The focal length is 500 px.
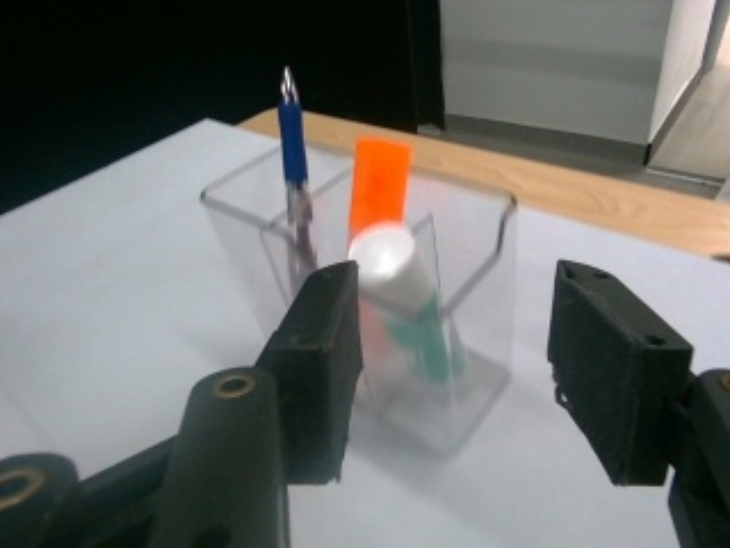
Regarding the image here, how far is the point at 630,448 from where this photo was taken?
69mm

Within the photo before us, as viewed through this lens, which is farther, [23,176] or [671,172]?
[671,172]

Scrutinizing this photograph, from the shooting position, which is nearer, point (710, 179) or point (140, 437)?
point (140, 437)

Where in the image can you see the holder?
(496, 229)

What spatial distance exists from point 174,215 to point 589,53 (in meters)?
1.457

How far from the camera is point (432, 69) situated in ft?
6.048

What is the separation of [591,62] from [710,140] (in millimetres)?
516

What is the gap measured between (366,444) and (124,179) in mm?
394

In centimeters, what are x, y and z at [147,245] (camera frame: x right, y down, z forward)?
(-16.5, -2.2, 39.6)

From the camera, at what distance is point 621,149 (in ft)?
5.019

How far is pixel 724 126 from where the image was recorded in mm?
1608

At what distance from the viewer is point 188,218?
419 mm

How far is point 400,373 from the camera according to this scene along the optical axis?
19.6 cm

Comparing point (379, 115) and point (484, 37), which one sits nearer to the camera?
point (379, 115)

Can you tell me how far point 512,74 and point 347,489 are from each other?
1.718 m

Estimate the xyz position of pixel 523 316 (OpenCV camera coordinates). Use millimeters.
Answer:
(88, 24, 269)

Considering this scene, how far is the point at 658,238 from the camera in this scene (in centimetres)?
32.5

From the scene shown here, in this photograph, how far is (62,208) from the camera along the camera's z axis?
1.543 ft
